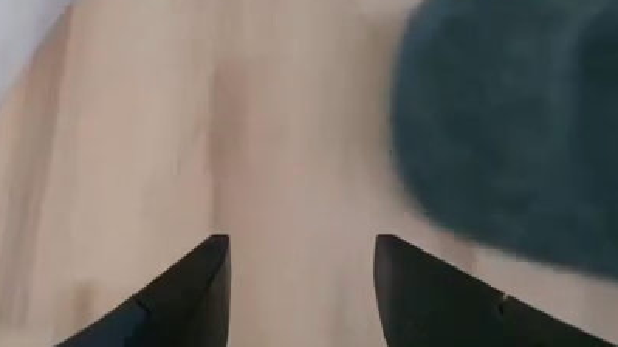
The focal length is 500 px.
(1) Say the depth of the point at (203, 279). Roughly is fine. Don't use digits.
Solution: eight centimetres
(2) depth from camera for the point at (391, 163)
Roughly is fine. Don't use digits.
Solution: twenty-seven centimetres
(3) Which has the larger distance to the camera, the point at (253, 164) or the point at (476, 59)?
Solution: the point at (253, 164)
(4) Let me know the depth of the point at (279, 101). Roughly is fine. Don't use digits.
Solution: twenty-nine centimetres
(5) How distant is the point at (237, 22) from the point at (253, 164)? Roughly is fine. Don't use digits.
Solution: ten centimetres
